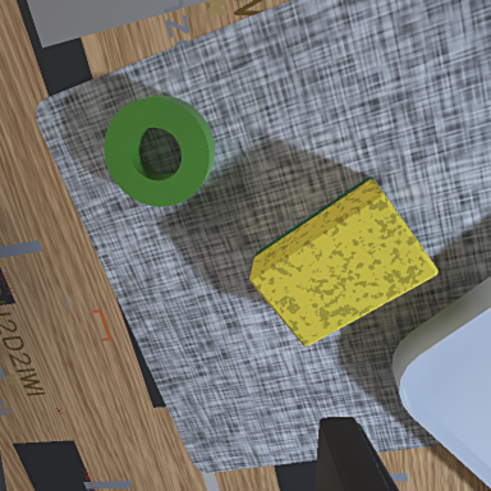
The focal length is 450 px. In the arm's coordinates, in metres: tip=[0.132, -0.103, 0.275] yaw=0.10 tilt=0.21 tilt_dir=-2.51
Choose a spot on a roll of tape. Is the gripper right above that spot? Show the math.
Roll of tape: at (132, 159)
Going straight down, the gripper lands at: (257, 186)
Gap right in the picture: about -0.077 m
Gap up in the picture: about 0.019 m
Picture right, in the arm's axes = (cos(yaw), sin(yaw)) = (cos(0.10), sin(0.10)) = (0.995, 0.100)
Picture up, in the arm's axes = (-sin(yaw), cos(yaw)) = (-0.100, 0.995)
Move = gap right * picture right + gap up * picture up = -0.077 * (0.995, 0.100) + 0.019 * (-0.100, 0.995) = (-0.079, 0.011) m
Target = tip + move = (0.132, -0.103) + (-0.079, 0.011) = (0.053, -0.092) m
Length of the move = sqrt((-0.079)^2 + 0.011^2) = 0.080 m
Lined up (within 0.02 m)? 0.080 >= 0.02, so no
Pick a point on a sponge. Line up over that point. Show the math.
Sponge: at (340, 264)
Going straight down, the gripper lands at: (257, 186)
Gap right in the picture: about 0.052 m
Gap up in the picture: about -0.032 m
Picture right, in the arm's axes = (cos(yaw), sin(yaw)) = (cos(0.10), sin(0.10)) = (0.995, 0.100)
Picture up, in the arm's axes = (-sin(yaw), cos(yaw)) = (-0.100, 0.995)
Move = gap right * picture right + gap up * picture up = 0.052 * (0.995, 0.100) + (-0.032) * (-0.100, 0.995) = (0.055, -0.027) m
Target = tip + move = (0.132, -0.103) + (0.055, -0.027) = (0.187, -0.130) m
Length of the move = sqrt(0.055^2 + (-0.027)^2) = 0.061 m
Lined up before moving (within 0.02 m)? 0.061 >= 0.02, so no
